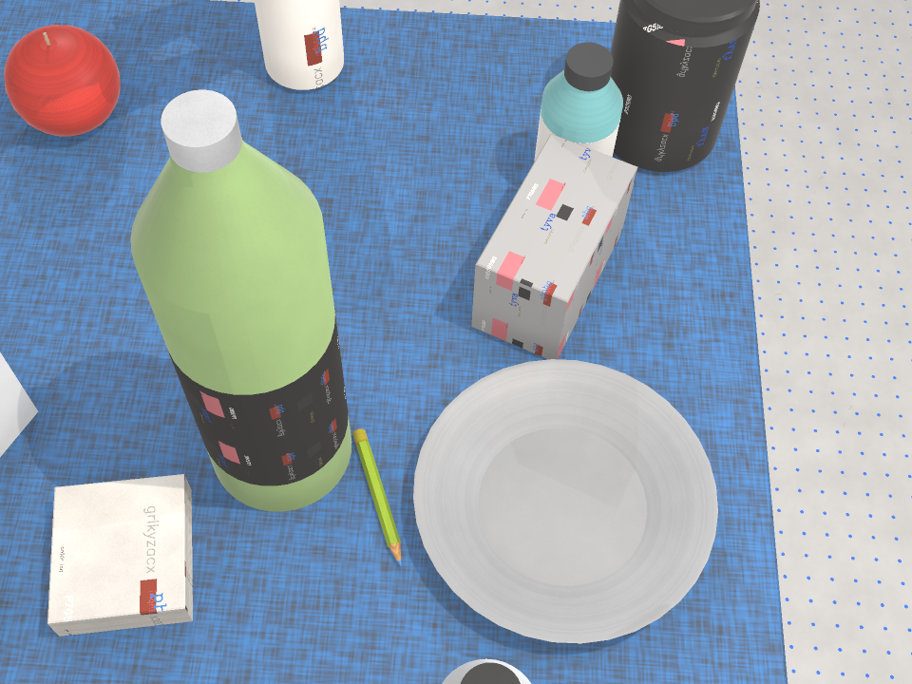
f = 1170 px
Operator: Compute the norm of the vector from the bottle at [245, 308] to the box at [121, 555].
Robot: 23.2cm
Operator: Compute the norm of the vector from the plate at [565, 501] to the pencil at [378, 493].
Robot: 11.5cm
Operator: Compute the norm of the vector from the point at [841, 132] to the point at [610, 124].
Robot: 121.0cm
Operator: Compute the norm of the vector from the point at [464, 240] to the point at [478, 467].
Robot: 17.6cm
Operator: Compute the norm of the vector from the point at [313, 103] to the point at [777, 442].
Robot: 93.3cm
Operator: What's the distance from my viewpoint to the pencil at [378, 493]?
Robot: 71.3cm
